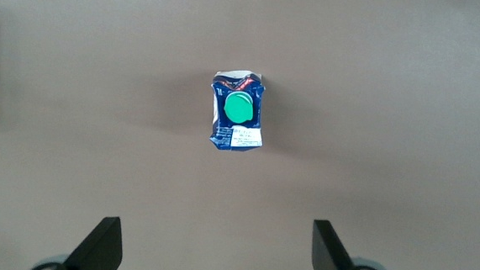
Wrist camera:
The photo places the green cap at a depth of 35.5cm.
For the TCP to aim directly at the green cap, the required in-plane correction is 0.9cm right and 4.4cm up.
